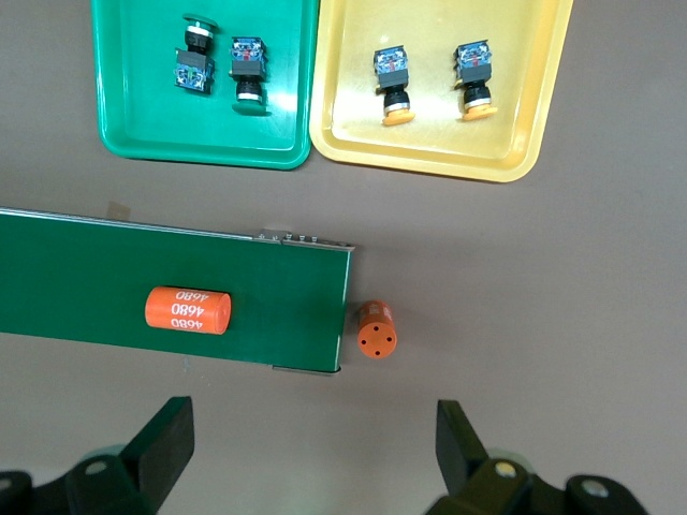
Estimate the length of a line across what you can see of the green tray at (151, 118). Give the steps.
Actual size ≈ 25.0 cm
Edges: (96, 84), (310, 84)
Size in the image = 310 − 96 = 214 px
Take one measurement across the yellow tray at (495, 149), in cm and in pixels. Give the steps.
Actual size ≈ 26.6 cm
Edges: (314, 71), (552, 92)
Size in the image = √((552 − 314)² + (92 − 71)²) = 239 px
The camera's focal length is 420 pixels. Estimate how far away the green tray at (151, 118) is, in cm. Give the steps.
Depth = focal length × actual size / size in the image = 420 × 25.0 / 214 = 49.1 cm
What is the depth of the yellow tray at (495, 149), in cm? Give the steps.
Depth = focal length × actual size / size in the image = 420 × 26.6 / 239 = 46.7 cm
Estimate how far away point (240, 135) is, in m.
0.507
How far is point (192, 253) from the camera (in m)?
0.472
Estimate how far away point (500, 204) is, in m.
0.514
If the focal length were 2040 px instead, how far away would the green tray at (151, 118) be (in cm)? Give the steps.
Depth = focal length × actual size / size in the image = 2040 × 25.0 / 214 = 238.3 cm
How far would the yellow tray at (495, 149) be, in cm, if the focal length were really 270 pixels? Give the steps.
Depth = focal length × actual size / size in the image = 270 × 26.6 / 239 = 30.1 cm
